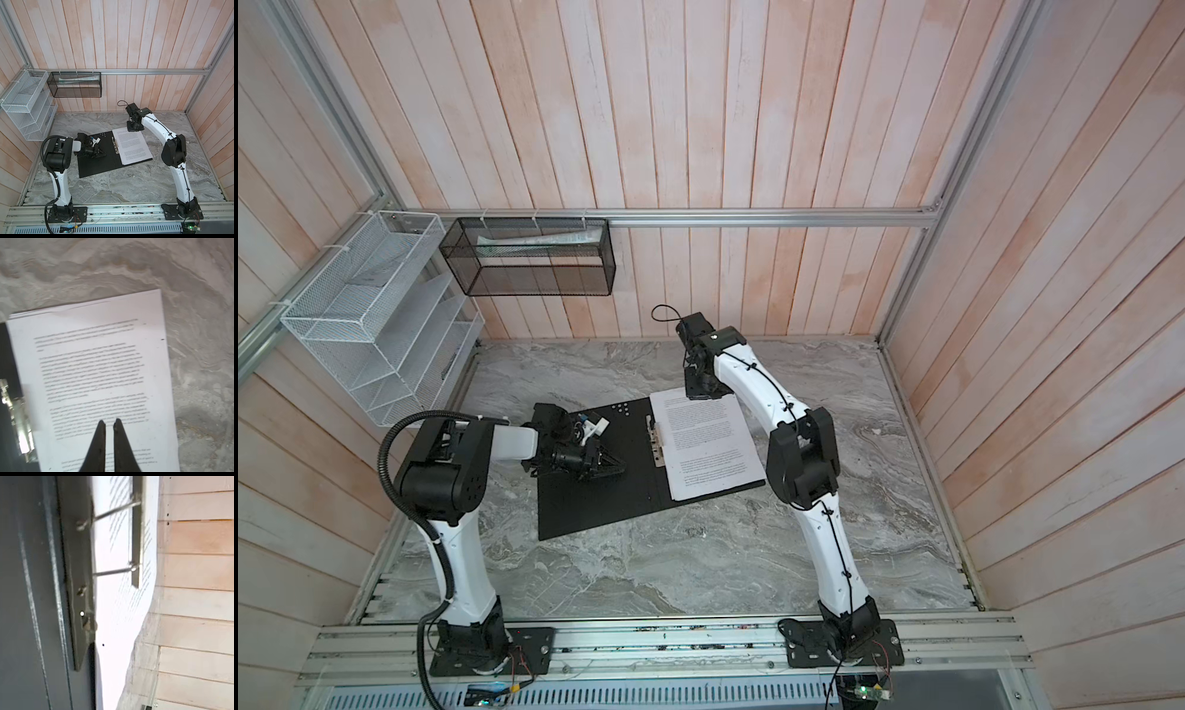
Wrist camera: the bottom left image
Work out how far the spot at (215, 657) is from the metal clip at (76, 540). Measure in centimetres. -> Approximately 79.4 cm
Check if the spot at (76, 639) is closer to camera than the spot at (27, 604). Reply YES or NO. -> NO
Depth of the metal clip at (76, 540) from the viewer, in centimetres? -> Approximately 11.0 cm
